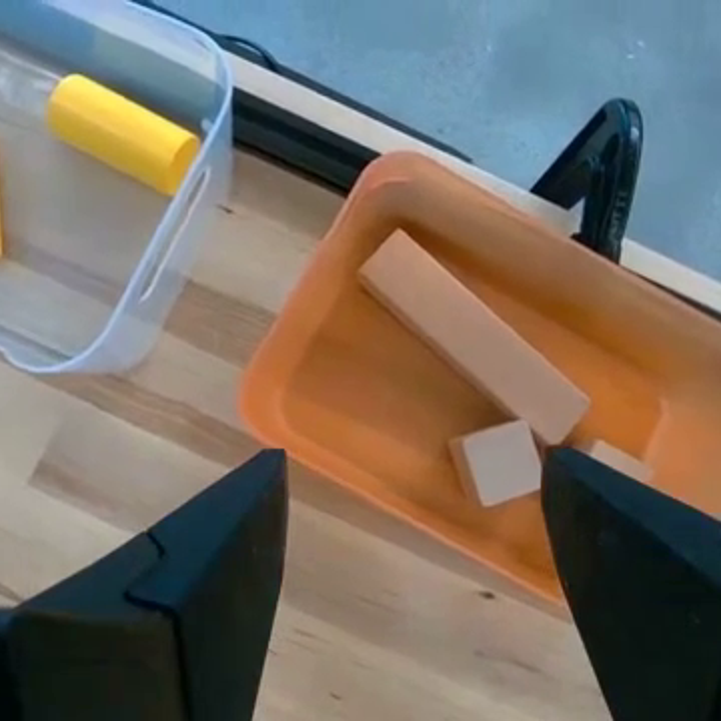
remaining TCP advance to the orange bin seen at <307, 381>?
18.9 cm.
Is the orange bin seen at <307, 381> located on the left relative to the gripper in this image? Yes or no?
Yes.
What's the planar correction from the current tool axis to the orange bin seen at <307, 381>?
Left by 3.7 cm / down by 6.1 cm.
